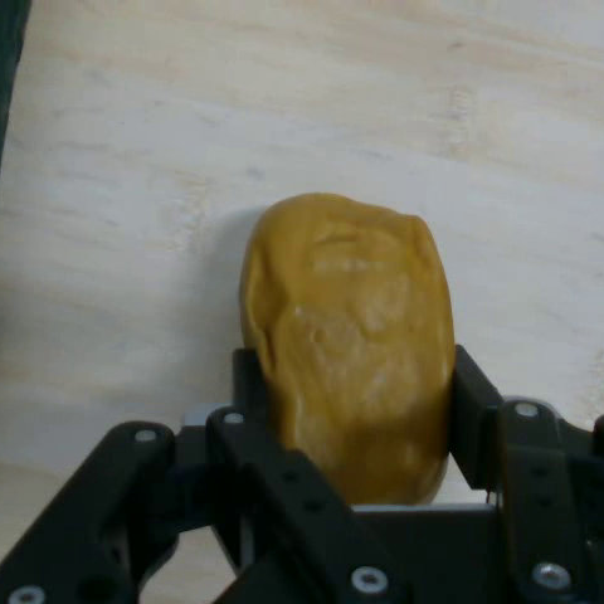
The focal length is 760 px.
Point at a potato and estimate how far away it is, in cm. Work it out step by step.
Pixel: (351, 341)
Opposite edges: (254, 349), (454, 349)
Apparent size = 454 − 254 = 200 px
Actual size ≈ 4.6 cm
Distance from the camera = focal length × actual size / apparent size = 760 × 4.6 / 200 = 17.5 cm
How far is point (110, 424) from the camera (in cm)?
20.7
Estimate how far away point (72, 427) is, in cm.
20.7
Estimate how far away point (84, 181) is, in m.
0.217
